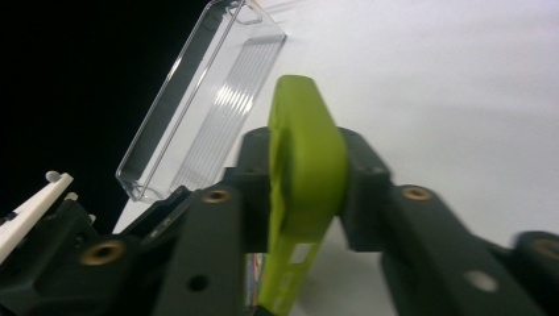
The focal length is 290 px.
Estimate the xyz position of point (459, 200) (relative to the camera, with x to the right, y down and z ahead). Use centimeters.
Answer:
(10.5, 2.5, 16.5)

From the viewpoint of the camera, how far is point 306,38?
0.333m

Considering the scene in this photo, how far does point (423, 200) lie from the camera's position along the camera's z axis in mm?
71

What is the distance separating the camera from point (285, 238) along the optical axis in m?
0.093

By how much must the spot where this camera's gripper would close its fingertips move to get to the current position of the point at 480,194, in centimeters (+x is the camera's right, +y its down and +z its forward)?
(10.4, 1.4, 4.7)

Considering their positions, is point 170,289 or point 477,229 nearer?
point 170,289

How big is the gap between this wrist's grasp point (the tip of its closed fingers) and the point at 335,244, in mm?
114

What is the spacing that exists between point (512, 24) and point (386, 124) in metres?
0.098

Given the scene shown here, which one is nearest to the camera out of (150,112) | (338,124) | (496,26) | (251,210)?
(251,210)

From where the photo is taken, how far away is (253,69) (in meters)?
0.380

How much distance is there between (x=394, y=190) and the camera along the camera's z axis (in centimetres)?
7.7

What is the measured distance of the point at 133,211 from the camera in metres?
0.477

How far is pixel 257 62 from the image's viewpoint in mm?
380

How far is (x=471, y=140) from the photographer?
0.568ft

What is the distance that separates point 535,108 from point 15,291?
27.1 centimetres

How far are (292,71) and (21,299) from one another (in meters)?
0.287

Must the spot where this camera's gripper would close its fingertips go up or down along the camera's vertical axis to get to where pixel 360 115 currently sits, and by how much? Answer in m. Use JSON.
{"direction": "up", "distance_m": 0.042}

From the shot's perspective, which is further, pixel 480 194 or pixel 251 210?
pixel 480 194

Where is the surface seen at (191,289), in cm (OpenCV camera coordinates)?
(-1.5, 2.3, 4.9)

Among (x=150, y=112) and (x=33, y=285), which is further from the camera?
(x=150, y=112)

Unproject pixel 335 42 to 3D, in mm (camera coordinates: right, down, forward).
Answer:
(59, -119, 296)

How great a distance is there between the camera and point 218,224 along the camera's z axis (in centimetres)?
6.2

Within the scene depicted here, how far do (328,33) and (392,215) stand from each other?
284mm

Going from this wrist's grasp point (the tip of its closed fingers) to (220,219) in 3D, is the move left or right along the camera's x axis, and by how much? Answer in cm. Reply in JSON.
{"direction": "left", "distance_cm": 2.2}

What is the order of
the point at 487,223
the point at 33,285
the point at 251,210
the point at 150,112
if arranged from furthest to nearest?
the point at 150,112
the point at 487,223
the point at 33,285
the point at 251,210

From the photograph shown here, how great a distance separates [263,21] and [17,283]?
332 millimetres

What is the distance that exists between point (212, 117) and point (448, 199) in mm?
315
